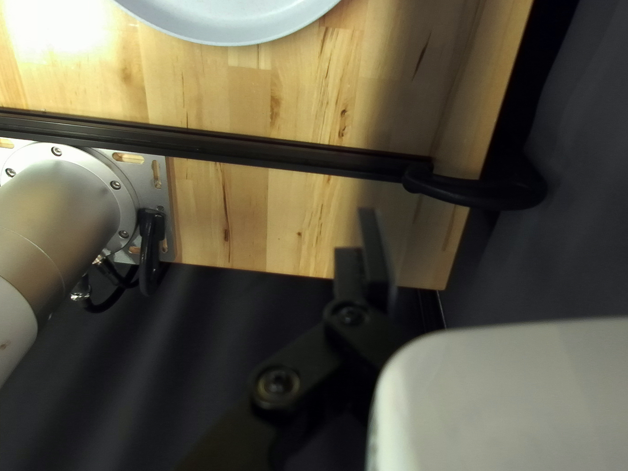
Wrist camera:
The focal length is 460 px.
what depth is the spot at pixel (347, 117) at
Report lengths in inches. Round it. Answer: 15
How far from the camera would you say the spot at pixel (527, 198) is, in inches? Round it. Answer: 15
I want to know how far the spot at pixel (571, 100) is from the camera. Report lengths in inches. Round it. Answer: 17
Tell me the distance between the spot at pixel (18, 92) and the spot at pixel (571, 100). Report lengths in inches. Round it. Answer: 20
